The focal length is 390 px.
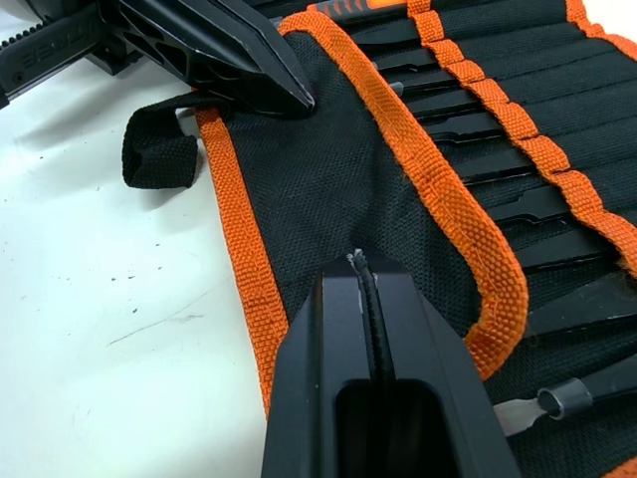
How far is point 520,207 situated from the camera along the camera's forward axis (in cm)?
10.9

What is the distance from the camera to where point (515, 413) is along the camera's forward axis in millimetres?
82

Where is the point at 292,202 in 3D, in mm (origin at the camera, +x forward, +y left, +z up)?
(120, 8, 10)

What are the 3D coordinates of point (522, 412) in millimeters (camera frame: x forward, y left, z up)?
(82, -44, -38)

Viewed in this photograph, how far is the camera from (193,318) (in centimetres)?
10.3

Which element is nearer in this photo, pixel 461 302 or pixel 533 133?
pixel 461 302

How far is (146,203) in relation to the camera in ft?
0.412

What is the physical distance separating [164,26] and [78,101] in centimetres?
6.1

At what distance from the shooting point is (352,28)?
158 millimetres

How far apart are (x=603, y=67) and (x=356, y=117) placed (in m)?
0.099

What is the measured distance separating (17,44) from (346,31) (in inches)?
4.49

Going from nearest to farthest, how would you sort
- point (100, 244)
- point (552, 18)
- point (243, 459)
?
point (243, 459) → point (100, 244) → point (552, 18)

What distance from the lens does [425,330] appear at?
2.60 inches

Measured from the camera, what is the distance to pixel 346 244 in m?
0.111

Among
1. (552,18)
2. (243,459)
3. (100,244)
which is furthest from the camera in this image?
(552,18)

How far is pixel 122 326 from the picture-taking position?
0.103 metres

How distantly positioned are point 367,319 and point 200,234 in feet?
0.224

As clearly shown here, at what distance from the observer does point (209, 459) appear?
0.085 metres

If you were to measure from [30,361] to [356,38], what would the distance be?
0.155 m

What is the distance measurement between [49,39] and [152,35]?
0.109 ft

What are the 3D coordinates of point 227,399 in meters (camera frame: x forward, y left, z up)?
(0.092, 0.021, -0.039)

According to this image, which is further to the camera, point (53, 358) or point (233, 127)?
point (233, 127)
